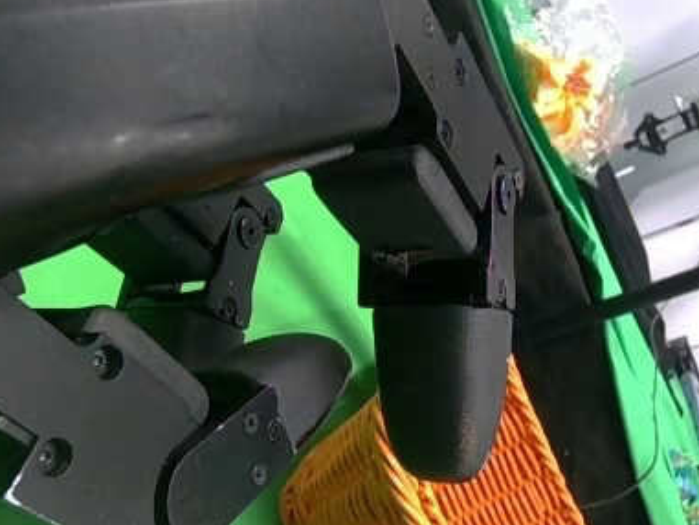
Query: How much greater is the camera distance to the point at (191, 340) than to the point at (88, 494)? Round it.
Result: Approx. 5 cm.
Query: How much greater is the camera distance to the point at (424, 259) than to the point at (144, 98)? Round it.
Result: Approx. 6 cm.
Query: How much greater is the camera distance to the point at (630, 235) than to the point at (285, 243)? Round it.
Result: Approx. 88 cm.
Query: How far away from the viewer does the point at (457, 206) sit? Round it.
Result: Approx. 12 cm.
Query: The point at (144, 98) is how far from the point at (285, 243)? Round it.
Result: Approx. 35 cm.
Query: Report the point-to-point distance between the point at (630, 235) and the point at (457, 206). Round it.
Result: Approx. 128 cm.
